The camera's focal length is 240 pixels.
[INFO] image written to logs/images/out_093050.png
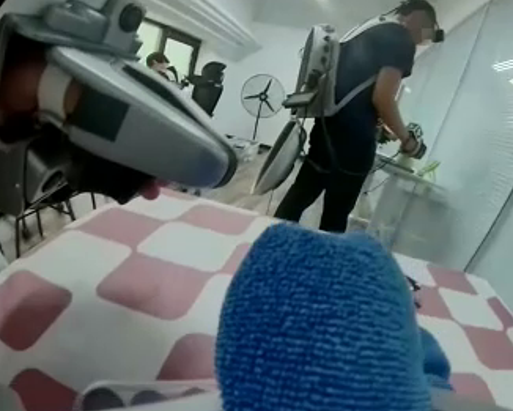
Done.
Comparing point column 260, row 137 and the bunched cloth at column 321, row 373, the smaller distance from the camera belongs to the bunched cloth at column 321, row 373.
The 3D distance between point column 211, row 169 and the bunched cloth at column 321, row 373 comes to 0.098 m.
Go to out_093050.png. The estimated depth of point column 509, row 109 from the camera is 0.715 m.
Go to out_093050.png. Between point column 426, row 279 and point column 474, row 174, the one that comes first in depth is point column 426, row 279.
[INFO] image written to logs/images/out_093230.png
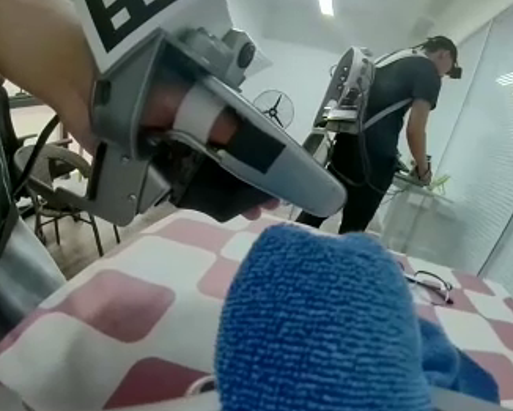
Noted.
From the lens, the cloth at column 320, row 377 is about 0.047 m away.
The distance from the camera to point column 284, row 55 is 3.808 m.
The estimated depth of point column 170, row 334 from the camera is 0.157 m.
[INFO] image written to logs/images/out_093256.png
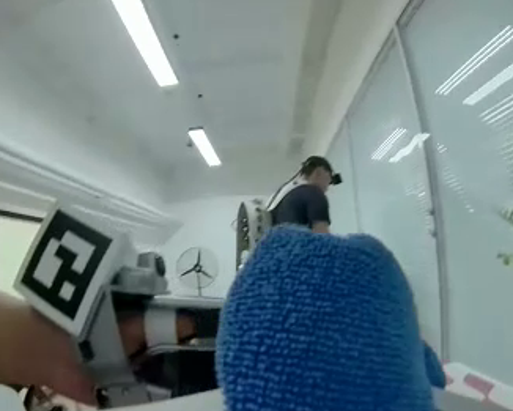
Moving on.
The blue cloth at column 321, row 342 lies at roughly 0.050 m from the camera.
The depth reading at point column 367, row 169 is 1.739 m.
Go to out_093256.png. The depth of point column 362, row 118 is 1.831 m.
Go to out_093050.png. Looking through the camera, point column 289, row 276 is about 0.063 m away.
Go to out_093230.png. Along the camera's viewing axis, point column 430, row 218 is 1.432 m out.
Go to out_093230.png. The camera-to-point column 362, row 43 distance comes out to 3.411 m.
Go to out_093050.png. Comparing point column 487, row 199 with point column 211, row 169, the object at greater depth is point column 487, row 199.
